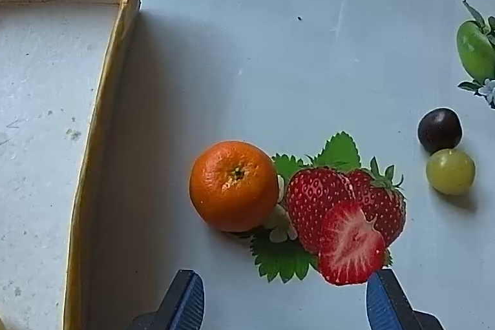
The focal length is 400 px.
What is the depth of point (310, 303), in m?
0.162
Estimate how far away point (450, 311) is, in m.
0.174
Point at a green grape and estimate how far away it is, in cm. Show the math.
Pixel: (449, 168)
Opposite edges: (451, 148), (451, 195)
Size in pixels = 195 − 148 = 47 px
True size ≈ 2.3 cm
Depth = focal length × true size / size in pixels = 400 × 2.3 / 47 = 19.6 cm
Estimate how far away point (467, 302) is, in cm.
17.8
